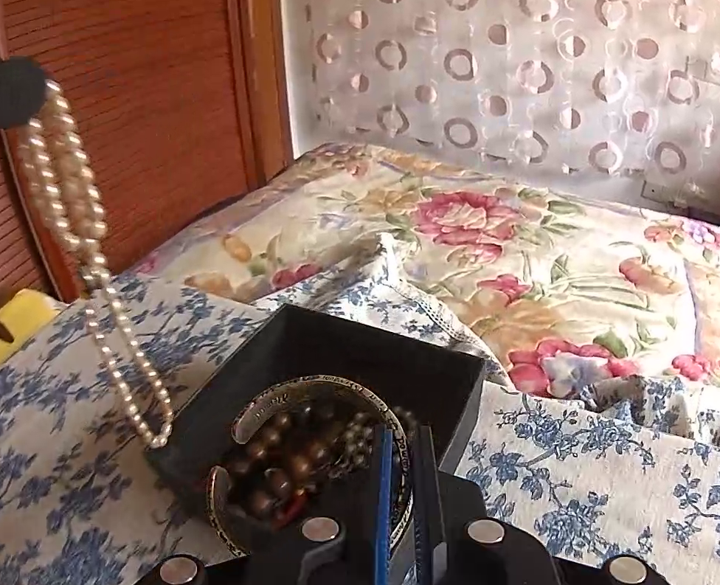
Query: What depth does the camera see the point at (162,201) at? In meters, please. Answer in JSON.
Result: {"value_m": 1.068}
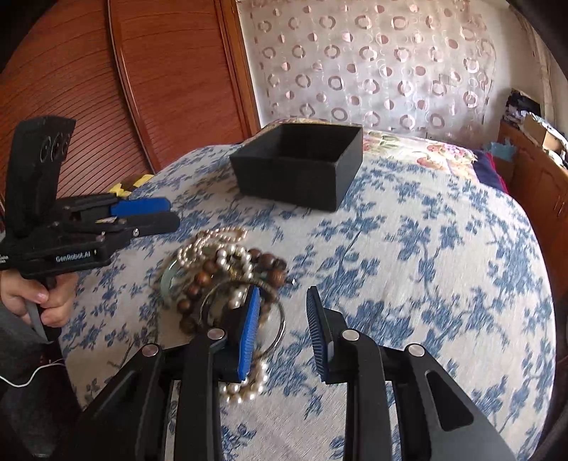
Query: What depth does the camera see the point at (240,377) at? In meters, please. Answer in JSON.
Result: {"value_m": 0.065}
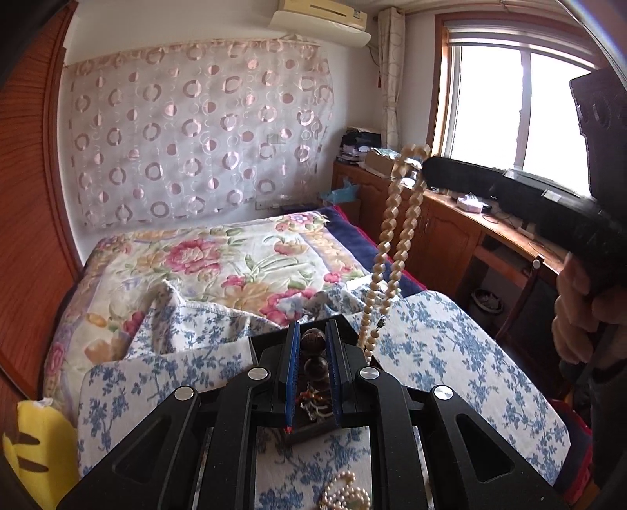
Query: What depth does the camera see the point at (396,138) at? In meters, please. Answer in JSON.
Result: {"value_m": 1.840}
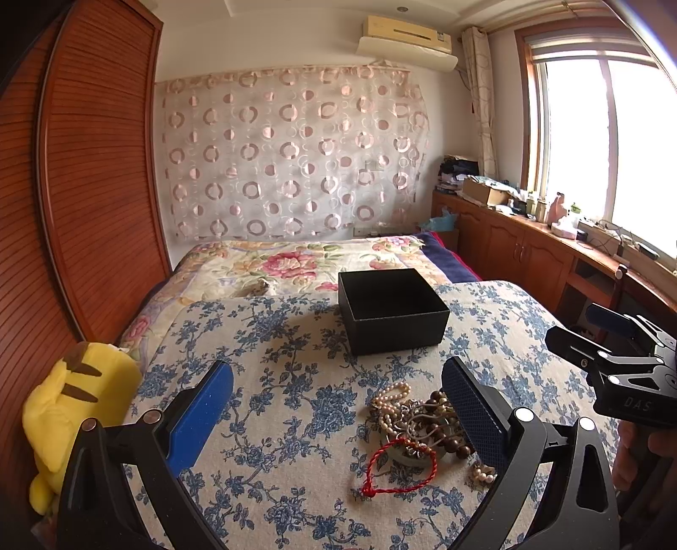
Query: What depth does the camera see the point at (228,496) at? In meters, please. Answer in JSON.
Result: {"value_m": 0.155}
